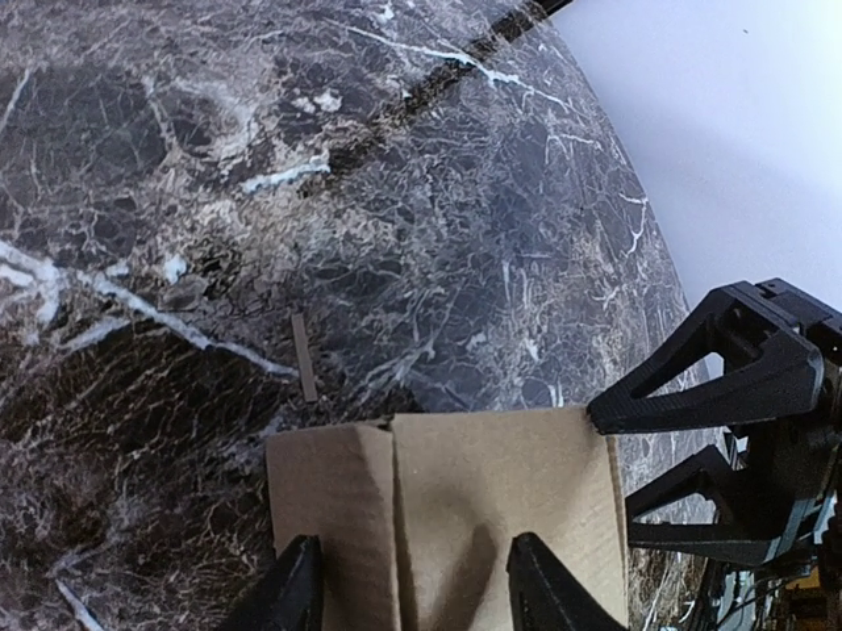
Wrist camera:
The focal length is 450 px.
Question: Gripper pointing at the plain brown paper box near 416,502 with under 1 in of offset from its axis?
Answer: yes

